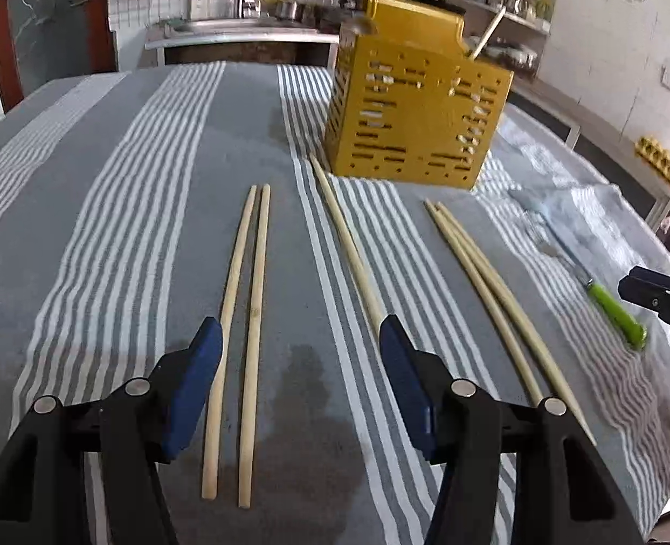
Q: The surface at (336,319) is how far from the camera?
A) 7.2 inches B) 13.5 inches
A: A
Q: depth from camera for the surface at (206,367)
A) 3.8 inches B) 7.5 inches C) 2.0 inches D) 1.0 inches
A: A
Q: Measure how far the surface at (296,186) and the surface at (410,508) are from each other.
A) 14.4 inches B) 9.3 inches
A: B
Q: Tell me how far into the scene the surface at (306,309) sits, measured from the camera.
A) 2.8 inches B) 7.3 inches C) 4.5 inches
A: B
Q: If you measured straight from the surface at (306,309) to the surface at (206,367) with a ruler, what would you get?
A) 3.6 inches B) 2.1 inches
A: A
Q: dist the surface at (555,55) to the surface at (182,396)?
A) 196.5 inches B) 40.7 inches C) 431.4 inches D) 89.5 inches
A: D
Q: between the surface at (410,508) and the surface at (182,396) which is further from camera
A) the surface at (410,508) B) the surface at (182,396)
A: A
